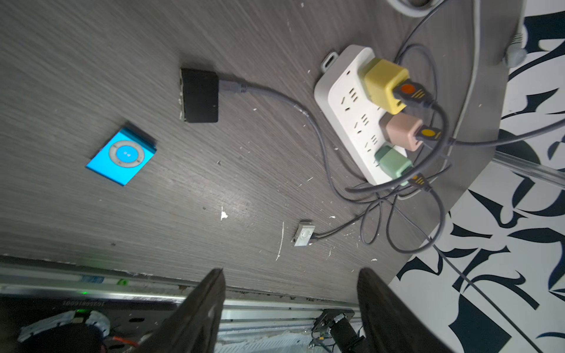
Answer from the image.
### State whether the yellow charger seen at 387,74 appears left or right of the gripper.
right

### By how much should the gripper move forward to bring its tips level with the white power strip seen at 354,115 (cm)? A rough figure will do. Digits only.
18

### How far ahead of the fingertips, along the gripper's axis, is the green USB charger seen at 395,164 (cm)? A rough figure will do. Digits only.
18

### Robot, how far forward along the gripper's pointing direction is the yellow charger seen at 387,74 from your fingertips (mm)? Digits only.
141

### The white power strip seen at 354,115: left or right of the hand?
right

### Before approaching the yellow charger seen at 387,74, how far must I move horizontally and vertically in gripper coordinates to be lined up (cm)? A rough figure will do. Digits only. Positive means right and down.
(9, -8)

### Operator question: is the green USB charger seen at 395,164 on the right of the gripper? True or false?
true

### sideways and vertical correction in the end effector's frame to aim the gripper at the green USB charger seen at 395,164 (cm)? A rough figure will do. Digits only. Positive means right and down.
(15, 3)

